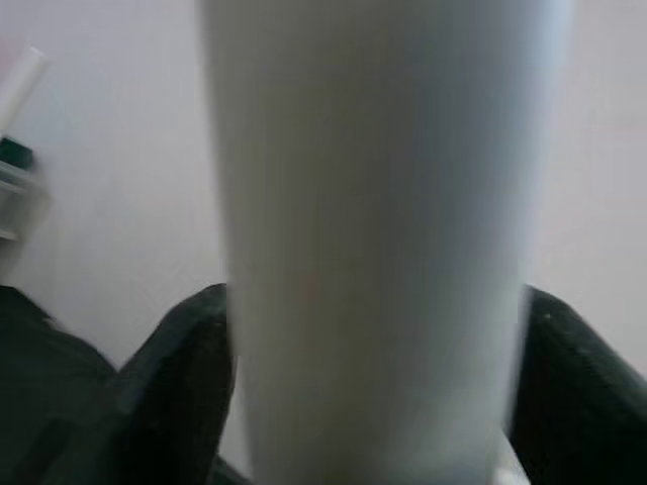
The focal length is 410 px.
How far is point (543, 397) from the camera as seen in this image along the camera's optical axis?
71mm

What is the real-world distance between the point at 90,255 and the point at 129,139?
9.98 inches

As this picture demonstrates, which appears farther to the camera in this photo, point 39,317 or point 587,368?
point 39,317

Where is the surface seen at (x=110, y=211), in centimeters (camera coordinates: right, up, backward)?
(-45.3, 6.3, -84.6)

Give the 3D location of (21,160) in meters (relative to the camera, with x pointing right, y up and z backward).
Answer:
(-0.684, 0.182, -0.908)

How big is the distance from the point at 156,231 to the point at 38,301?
0.961 feet

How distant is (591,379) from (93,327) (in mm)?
912

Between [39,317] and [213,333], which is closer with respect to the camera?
[213,333]

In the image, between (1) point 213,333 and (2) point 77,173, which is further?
(2) point 77,173

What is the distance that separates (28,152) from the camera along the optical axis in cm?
92.7

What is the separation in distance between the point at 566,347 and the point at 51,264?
1.002 metres

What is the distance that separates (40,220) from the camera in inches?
34.70

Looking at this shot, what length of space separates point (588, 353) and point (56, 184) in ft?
3.461

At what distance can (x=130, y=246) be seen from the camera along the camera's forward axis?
0.822m

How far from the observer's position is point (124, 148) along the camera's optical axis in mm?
868

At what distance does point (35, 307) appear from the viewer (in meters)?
0.797

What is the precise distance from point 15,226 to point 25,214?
0.112 feet

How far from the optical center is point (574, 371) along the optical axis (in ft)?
0.215

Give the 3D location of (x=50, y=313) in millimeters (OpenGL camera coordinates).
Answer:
(-568, -145, -830)

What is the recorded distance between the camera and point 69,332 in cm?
81.4

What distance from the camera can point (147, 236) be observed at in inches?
32.19
